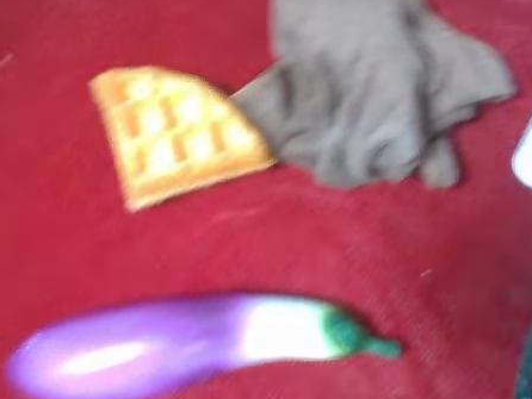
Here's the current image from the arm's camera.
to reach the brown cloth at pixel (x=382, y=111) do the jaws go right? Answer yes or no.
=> Yes
